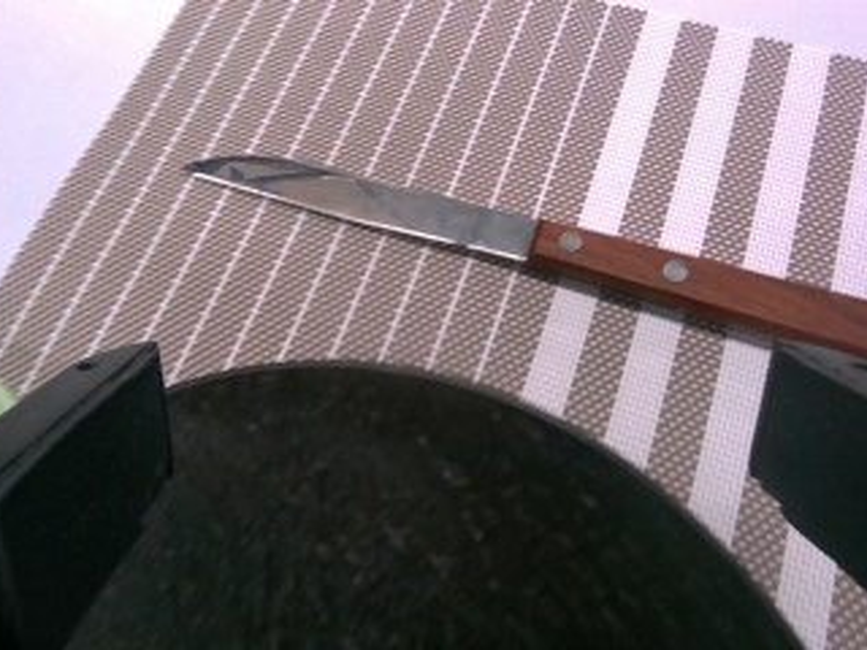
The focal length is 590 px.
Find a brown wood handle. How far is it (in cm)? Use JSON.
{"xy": [797, 312], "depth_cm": 14.2}
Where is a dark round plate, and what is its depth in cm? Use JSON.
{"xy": [388, 513], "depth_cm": 12.7}
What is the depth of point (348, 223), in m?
0.172
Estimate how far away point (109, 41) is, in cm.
20.4
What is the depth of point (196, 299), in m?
0.167
